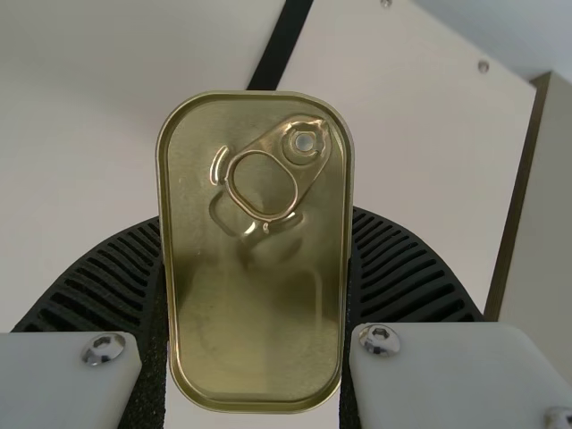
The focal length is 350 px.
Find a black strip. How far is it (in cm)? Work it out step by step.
Pixel: (282, 40)
Edge pixels: (269, 40), (292, 50)
Size in the image = sqrt((292 - 269)^2 + (50 - 40)^2) = 25 px
True size: about 2.4 cm
Depth = focal length * true size / size in the image = 350 * 2.4 / 25 = 33.6 cm
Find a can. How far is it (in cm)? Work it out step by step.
Pixel: (255, 165)
Edge pixels: (164, 252), (349, 252)
Size in the image = 349 - 164 = 185 px
True size: about 4.9 cm
Depth = focal length * true size / size in the image = 350 * 4.9 / 185 = 9.3 cm
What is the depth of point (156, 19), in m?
0.300
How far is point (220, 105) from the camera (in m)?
0.088
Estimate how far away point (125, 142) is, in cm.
28.1
